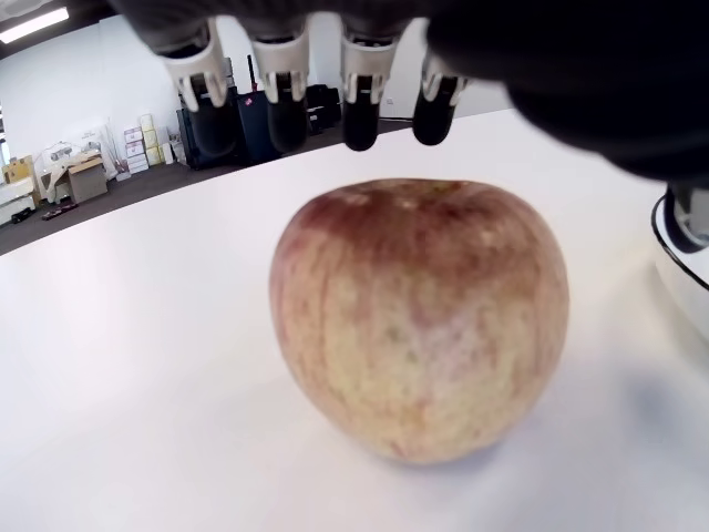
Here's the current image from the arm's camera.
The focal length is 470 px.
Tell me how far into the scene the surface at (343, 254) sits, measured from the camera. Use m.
0.087 m.

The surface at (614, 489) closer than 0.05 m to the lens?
No.

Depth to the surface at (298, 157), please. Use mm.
577 mm.

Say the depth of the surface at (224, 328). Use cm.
20.6 cm.

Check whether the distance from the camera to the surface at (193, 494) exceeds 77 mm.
Yes.

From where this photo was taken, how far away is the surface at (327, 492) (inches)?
4.5 in.

